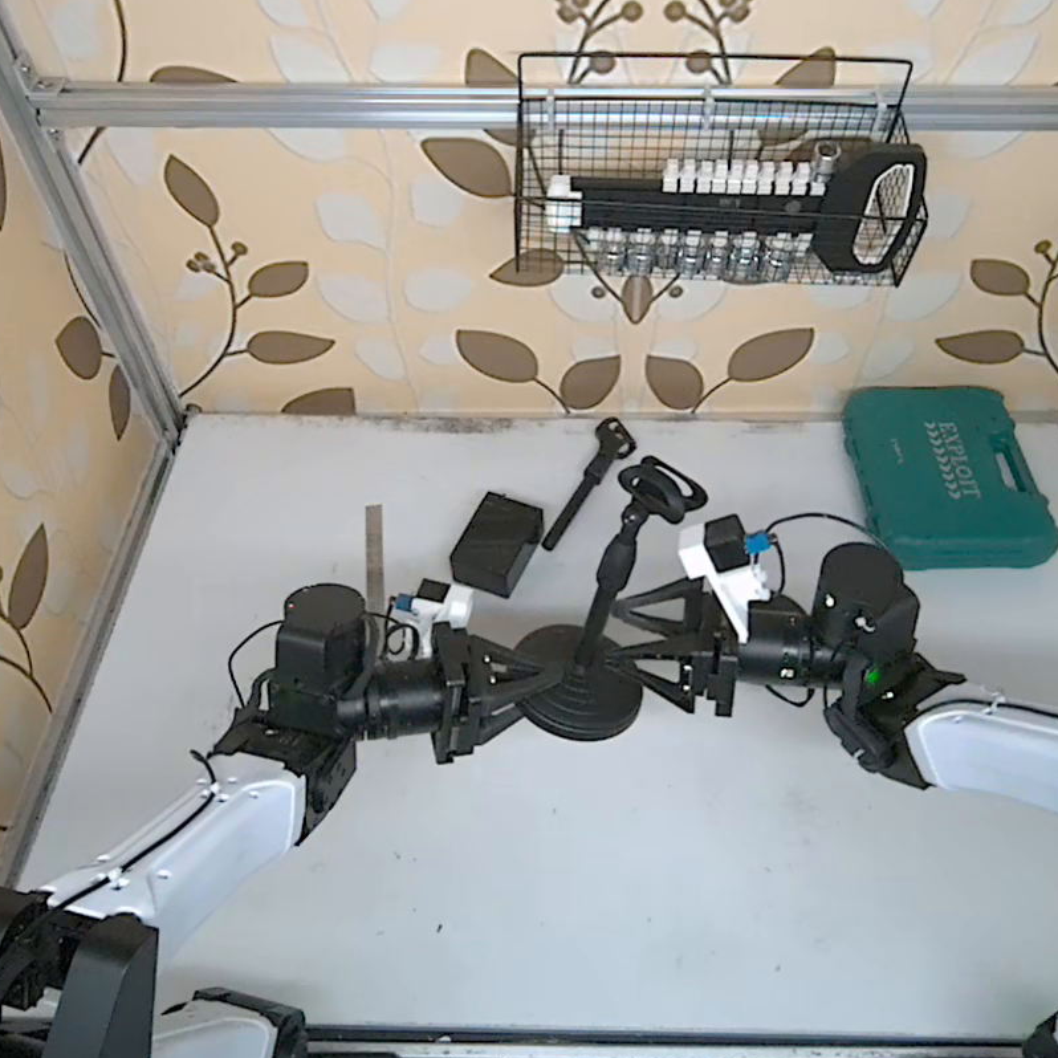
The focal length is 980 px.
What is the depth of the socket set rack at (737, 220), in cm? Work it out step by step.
True span ≈ 10.5 cm
Edge pixels: (737, 162), (737, 277)
Span in pixels = 277 - 162 = 115 px
Depth = focal length * true span / span in pixels = 980 * 10.5 / 115 = 89.5 cm
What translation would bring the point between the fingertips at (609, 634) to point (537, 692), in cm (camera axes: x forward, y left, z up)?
-1.5, 5.6, -4.4
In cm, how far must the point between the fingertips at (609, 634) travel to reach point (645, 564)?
9.0
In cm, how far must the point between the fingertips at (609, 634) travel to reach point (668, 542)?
10.7
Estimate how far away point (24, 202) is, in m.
0.975
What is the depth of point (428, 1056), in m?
0.779
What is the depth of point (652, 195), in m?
0.842
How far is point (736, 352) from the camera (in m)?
1.188
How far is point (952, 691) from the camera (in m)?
0.670
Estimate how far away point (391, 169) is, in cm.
100.6
